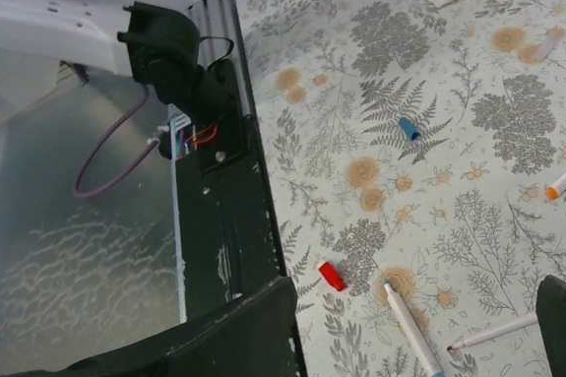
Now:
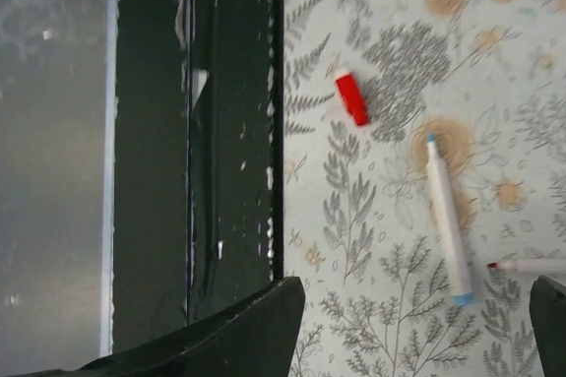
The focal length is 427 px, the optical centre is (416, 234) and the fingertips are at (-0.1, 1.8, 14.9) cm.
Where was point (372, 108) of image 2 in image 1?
[345, 277]
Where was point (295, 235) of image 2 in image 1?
out of view
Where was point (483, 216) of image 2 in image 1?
[434, 318]
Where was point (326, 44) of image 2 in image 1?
[309, 251]
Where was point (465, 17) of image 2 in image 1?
[386, 206]
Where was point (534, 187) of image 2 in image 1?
[460, 288]
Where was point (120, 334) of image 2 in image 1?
out of view
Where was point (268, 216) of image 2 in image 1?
[295, 370]
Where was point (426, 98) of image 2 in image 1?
[377, 260]
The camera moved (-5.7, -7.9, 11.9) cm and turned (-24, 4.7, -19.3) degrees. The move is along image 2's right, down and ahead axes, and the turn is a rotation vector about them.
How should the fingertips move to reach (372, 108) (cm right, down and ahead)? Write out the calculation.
Same point in image 1: (345, 277)
Lens distortion: small
Corrected for the turn = (345, 277) rotated by (24, -4.7, 19.3) degrees = (324, 61)
Parallax in x = 324 - 372 = -48 px
Pixels from centre = 324 - 416 = -92 px
Depth = (focal length * move right - pixels from centre * move ahead) / parallax = (427 * (-5.7) - (-92) * 11.9) / (-48) = (-2433.9 - (-1094.8)) / (-48) = -1339.1 / (-48) = 27.9 cm
Right of the camera = (x - centre x) * depth / focal length = (372 - 416) * 27.9 / 427 = -2.9 cm
Down from the camera = (y - centre y) * depth / focal length = (108 - 234) * 27.9 / 427 = -8.2 cm
From the fingertips = (right, down, depth) - fingertips = (-2.9, -8.2, 27.9) - (-0.1, 1.8, 14.9) = (-2.8, -10.0, 13.0) cm
Between the fingers? no
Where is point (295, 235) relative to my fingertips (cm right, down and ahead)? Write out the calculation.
Same point in image 1: out of view, so can't triangulate
Depth by eye ≈ 28.9 cm
Right of the camera = (x - centre x) * depth / focal length = (295 - 416) * 28.9 / 427 = -8.2 cm
Down from the camera = (y - centre y) * depth / focal length = (235 - 234) * 28.9 / 427 = 0.1 cm
From the fingertips = (right, down, depth) - fingertips = (-8.2, 0.1, 28.9) - (-0.1, 1.8, 14.9) = (-8.1, -1.7, 14.0) cm
Between the fingers? no
